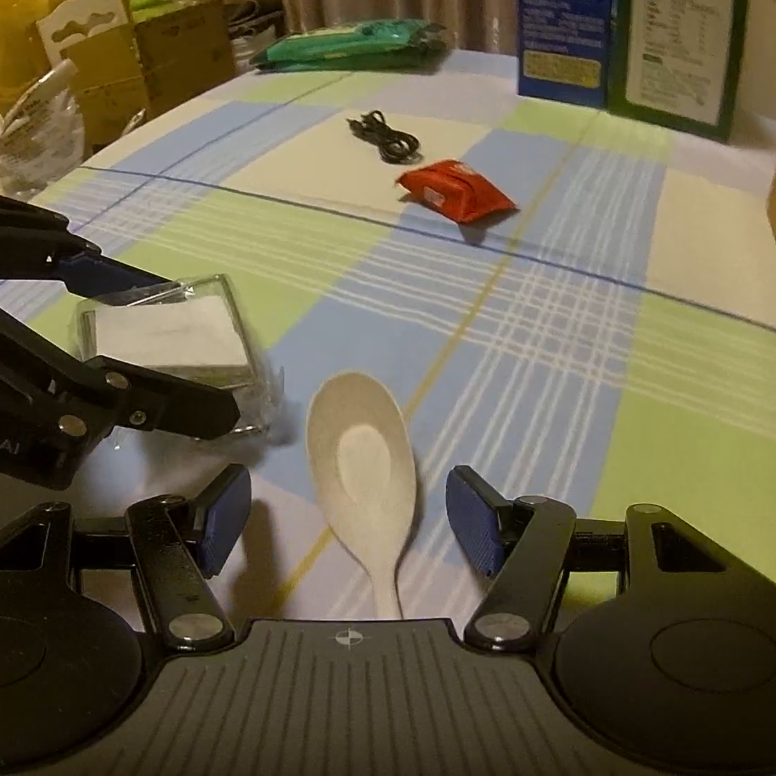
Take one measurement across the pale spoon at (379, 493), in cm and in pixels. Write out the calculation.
Real span ≈ 3.3 cm
Opposite edges: (319, 506), (420, 485)
Span in pixels = sqrt((420 - 319)^2 + (506 - 485)^2) = 103 px
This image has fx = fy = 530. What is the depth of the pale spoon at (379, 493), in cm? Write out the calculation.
Depth = focal length * real span / span in pixels = 530 * 3.3 / 103 = 17.0 cm
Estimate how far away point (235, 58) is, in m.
1.321
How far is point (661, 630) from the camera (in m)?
0.048
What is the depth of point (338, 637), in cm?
5.5
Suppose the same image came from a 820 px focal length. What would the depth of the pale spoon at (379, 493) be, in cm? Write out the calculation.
Depth = focal length * real span / span in pixels = 820 * 3.3 / 103 = 26.3 cm
